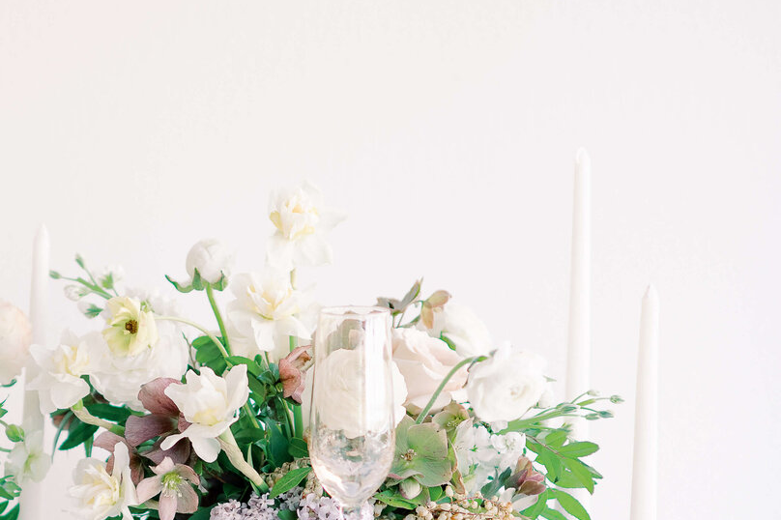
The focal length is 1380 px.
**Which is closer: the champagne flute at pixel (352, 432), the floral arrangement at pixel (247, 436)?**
the champagne flute

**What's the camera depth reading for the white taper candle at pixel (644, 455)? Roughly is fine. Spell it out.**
ninety-eight centimetres

